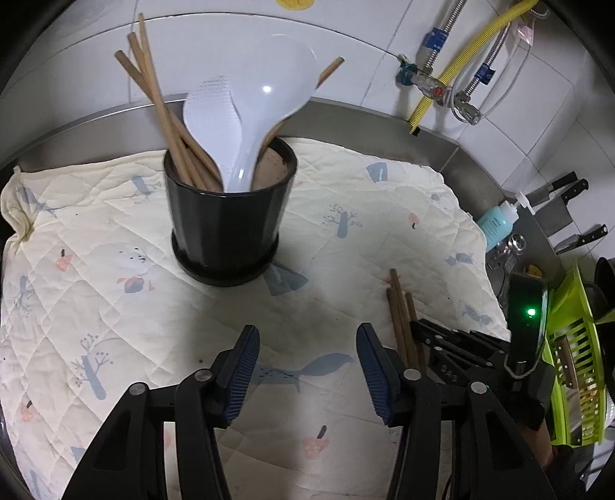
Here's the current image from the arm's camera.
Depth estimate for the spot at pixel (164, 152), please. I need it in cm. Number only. 22.4
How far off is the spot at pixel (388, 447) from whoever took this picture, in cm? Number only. 16.9
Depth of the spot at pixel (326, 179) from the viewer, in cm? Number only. 33.4
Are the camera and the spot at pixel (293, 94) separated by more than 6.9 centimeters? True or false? True
